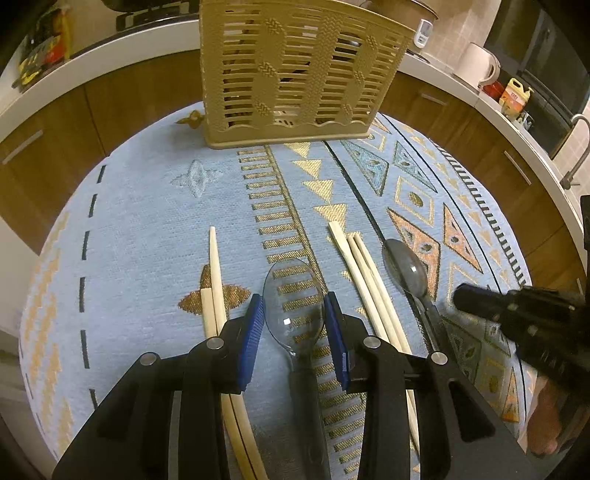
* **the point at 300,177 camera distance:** 18.3 centimeters
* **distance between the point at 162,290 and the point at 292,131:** 17.3 centimeters
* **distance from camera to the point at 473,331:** 13.9 centimeters
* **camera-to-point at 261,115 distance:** 17.0 centimeters
